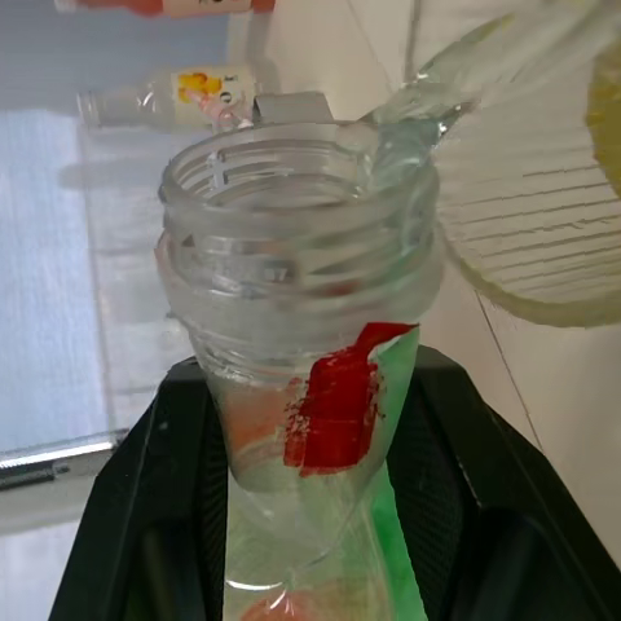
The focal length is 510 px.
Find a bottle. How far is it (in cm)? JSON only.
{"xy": [171, 100], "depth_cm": 50.5}
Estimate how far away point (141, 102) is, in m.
0.507
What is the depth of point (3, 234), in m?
0.827
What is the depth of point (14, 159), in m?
0.883
